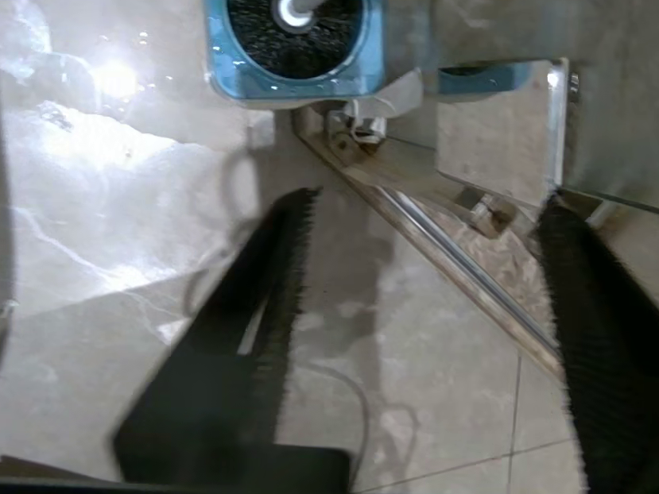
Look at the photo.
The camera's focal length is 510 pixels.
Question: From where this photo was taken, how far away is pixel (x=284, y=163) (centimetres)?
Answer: About 49 cm.

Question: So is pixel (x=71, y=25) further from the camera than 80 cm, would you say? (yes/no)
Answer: no

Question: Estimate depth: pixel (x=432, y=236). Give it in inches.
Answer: 20 in.

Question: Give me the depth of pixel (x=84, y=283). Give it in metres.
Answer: It's 0.47 m away.

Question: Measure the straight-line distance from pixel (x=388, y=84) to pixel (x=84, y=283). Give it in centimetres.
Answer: Around 32 cm.

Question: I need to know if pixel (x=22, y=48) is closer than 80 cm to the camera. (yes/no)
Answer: yes

